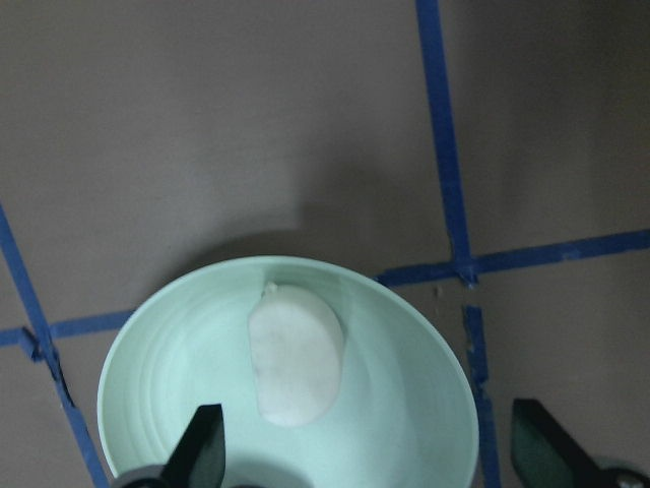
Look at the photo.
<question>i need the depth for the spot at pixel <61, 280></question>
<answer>~262 millimetres</answer>
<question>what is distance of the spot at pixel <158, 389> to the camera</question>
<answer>~268 millimetres</answer>
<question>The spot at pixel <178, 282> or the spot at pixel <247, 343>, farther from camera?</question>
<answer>the spot at pixel <247, 343></answer>
